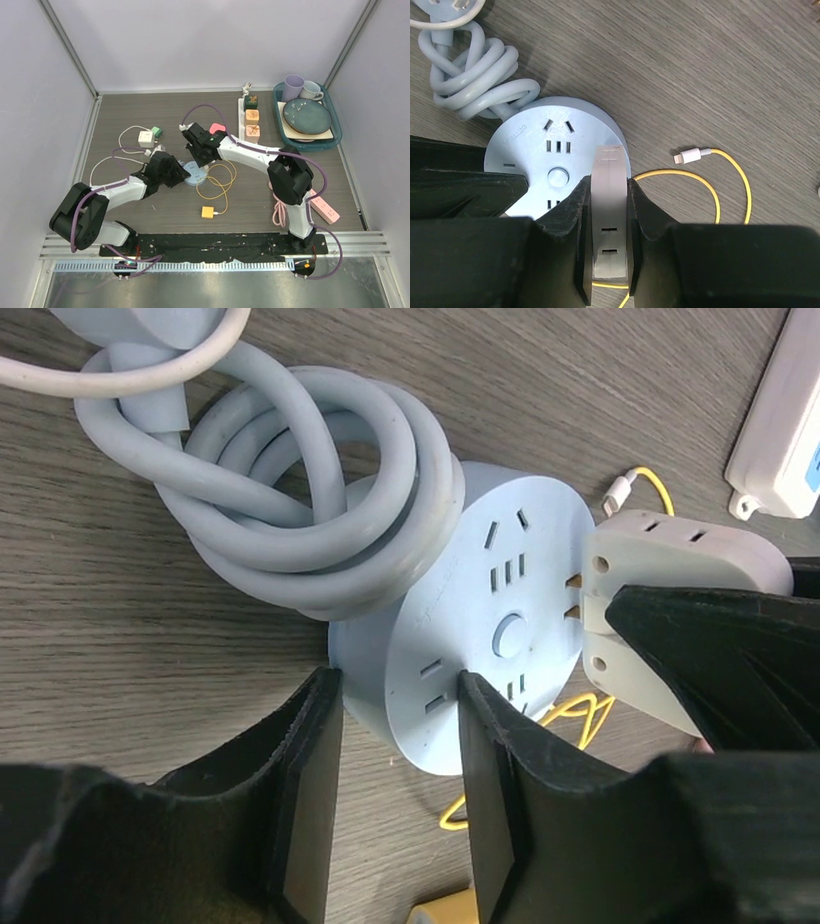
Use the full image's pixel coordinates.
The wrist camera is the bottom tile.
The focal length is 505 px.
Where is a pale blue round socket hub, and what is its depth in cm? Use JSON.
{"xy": [494, 629], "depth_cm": 15.0}
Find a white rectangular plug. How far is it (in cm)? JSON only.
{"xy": [641, 560], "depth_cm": 14.2}
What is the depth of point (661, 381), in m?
0.22
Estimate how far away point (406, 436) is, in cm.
9.9
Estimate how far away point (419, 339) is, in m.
0.14
